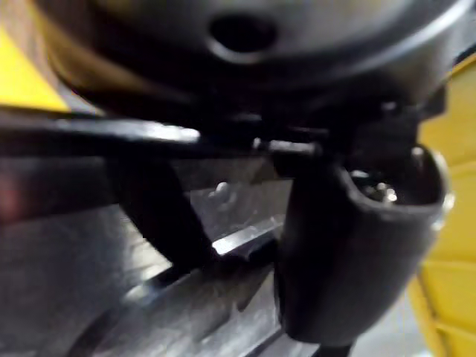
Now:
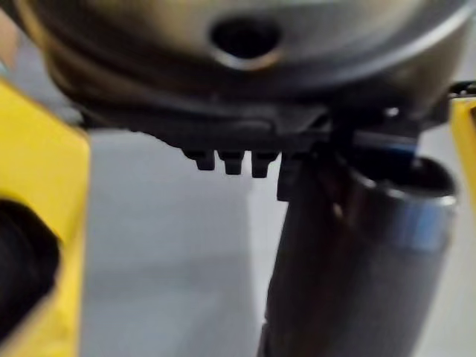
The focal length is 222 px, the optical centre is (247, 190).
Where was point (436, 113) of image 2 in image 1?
on the gripper
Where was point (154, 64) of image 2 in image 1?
on the gripper
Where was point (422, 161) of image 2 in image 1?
on the gripper
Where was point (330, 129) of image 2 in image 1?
on the gripper
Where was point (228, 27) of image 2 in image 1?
on the gripper
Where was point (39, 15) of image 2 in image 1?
on the gripper
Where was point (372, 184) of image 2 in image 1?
on the gripper
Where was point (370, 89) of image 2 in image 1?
on the gripper
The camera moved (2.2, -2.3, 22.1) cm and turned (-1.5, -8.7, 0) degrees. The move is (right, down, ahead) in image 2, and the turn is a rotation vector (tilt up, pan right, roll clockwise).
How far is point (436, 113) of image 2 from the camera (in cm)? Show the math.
In image 1: it moves with the camera, so can't triangulate
Estimated depth ~ 5.7 cm
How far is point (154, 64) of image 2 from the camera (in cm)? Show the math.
In image 1: it moves with the camera, so can't triangulate
Estimated depth ~ 4.6 cm
